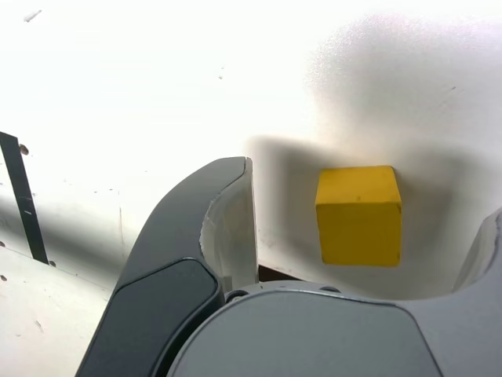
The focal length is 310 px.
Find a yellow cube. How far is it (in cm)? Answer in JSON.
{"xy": [358, 200], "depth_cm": 15.0}
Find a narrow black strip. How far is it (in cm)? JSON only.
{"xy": [12, 161], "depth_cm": 25.8}
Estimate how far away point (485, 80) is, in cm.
14.2
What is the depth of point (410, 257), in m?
0.201
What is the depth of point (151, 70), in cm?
18.4
